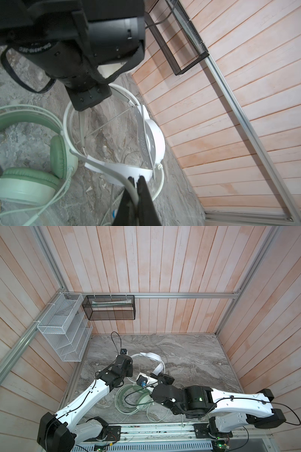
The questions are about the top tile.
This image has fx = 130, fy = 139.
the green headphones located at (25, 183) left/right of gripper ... left
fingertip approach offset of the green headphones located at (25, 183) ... 8 cm
